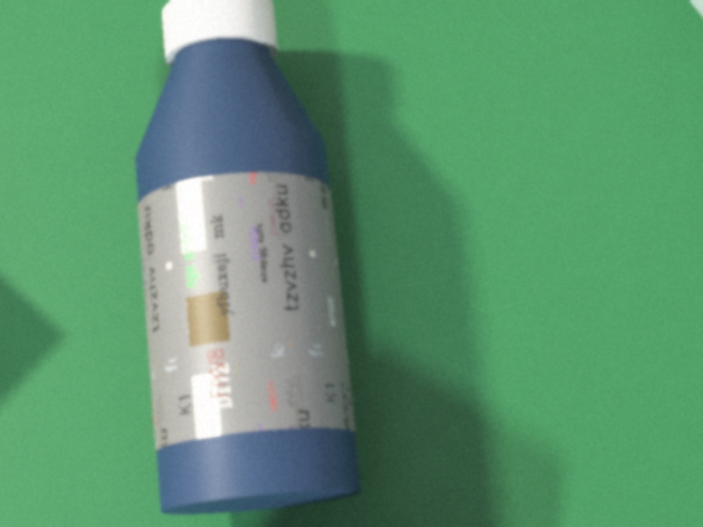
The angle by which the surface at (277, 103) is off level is 47°.
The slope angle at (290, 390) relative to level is 26°.
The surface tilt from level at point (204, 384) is 23°.
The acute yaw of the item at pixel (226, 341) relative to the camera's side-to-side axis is 84°.
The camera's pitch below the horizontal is 77°.
